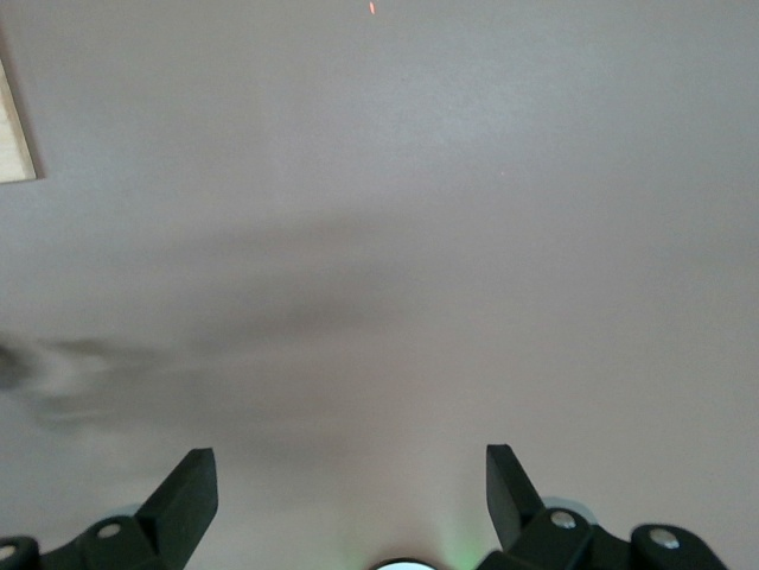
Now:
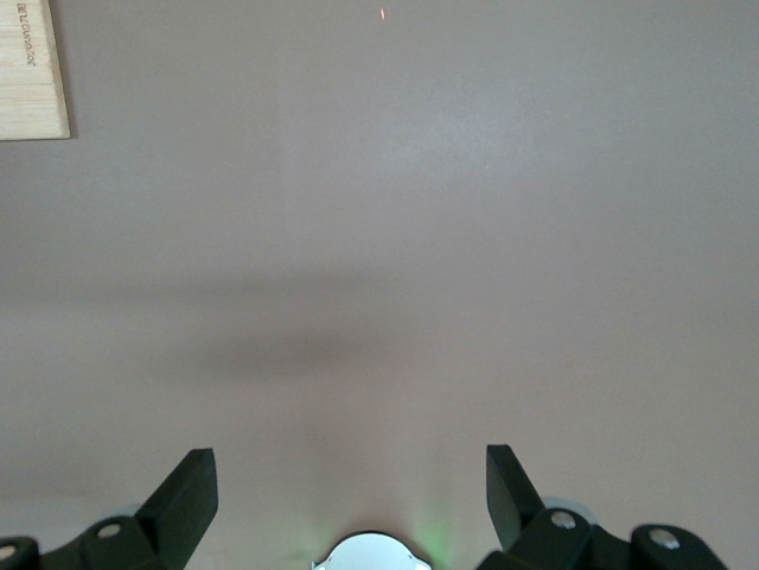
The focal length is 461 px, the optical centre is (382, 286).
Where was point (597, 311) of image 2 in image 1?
[630, 321]
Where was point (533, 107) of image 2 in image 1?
[550, 102]
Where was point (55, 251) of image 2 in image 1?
[37, 300]
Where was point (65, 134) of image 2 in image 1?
[30, 175]
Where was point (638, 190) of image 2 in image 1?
[673, 186]
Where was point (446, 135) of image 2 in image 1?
[454, 142]
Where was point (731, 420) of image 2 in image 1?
out of view
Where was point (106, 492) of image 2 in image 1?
hidden
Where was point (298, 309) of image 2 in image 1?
[305, 342]
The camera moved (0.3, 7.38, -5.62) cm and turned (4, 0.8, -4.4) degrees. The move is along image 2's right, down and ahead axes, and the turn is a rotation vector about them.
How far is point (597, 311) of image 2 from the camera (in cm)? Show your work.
Same point in image 1: (630, 321)
Lens distortion: small
Corrected for the turn = (630, 321) rotated by (-4, -0.8, 4.4) degrees = (619, 372)
Shift in y = 372 - 311 = 61 px
Pixels from centre = 372 - 286 = 86 px
Depth = (focal length · move down - pixels from centre · move ahead) / shift = (461 · 7.38 - 86 · (-5.62)) / 61 = (3402.18 - (-483.32)) / 61 = 3885.5 / 61 = 63.7 cm
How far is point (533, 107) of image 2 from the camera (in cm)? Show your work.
Same point in image 1: (550, 102)
Lens distortion: small
Corrected for the turn = (550, 102) rotated by (-4, -0.8, 4.4) degrees = (551, 152)
Shift in y = 152 - 107 = 45 px
Pixels from centre = 152 - 286 = -134 px
Depth = (focal length · move down - pixels from centre · move ahead) / shift = (461 · 7.38 - (-134) · (-5.62)) / 45 = (3402.18 - 753.08) / 45 = 2649.1 / 45 = 58.9 cm
